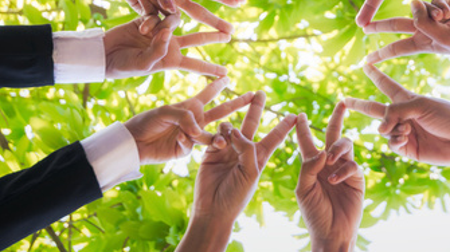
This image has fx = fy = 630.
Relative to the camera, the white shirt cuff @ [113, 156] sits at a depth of 74 centimetres.
